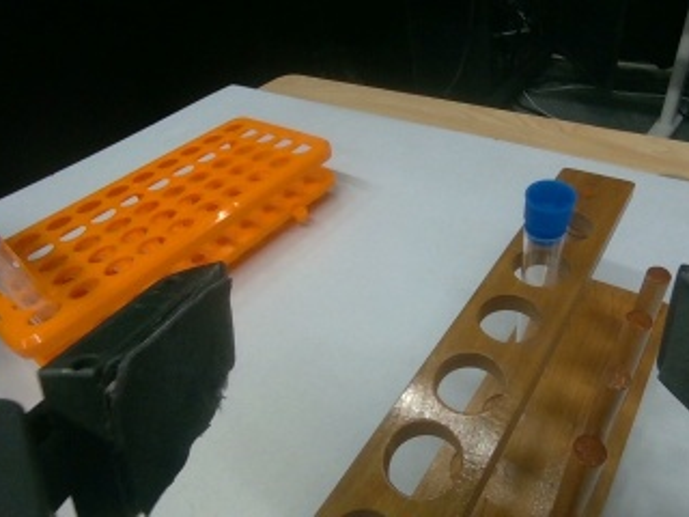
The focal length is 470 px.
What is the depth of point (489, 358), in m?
0.158
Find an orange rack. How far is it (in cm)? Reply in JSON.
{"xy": [194, 210], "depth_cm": 32.2}
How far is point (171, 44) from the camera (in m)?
1.210
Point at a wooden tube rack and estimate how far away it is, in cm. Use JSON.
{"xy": [524, 464], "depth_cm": 20.0}
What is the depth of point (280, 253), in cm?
35.2
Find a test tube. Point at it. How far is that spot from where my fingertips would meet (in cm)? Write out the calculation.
Where the fingertips would meet: at (434, 285), depth ≈ 11.2 cm
Test tube: at (547, 192), depth ≈ 15.8 cm
Forward = object depth - fingertip depth = 15.8 - 11.2 = 4.6 cm
Right of the fingertips ≈ 4.2 cm
Down from the fingertips ≈ -2.8 cm
Total distance = √(forward² + right² + down²) = √(4.6² + 4.2² + (-2.8)²) = 6.8 cm
